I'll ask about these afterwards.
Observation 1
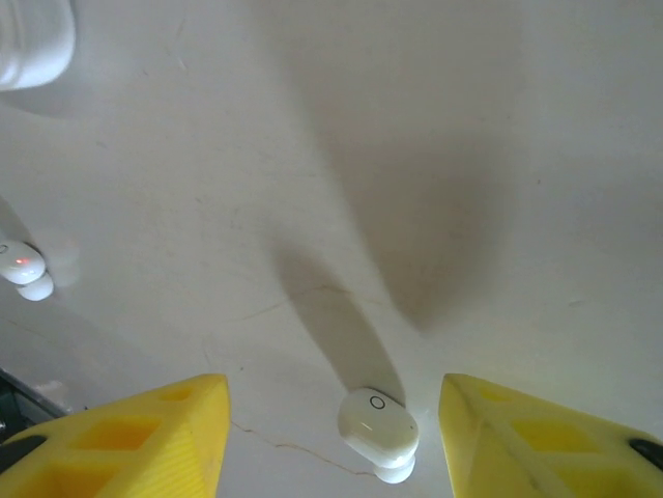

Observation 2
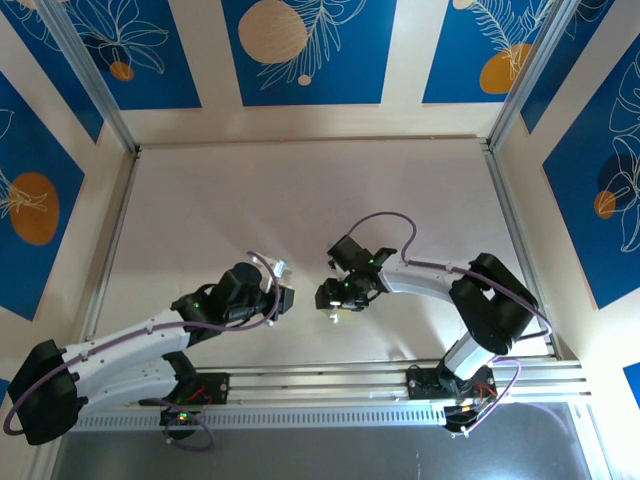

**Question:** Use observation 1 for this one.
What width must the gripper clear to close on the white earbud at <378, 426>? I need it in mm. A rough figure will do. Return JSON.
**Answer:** {"answer_mm": 17}

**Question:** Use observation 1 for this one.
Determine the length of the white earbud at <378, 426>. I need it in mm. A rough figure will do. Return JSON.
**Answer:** {"answer_mm": 25}

